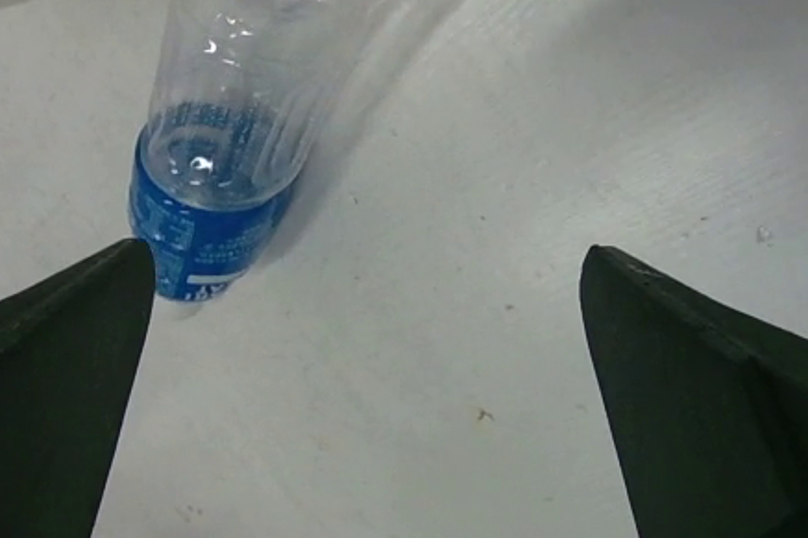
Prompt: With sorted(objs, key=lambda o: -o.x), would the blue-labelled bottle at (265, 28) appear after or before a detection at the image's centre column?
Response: After.

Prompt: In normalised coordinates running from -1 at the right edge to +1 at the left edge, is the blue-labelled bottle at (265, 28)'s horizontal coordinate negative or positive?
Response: Positive.

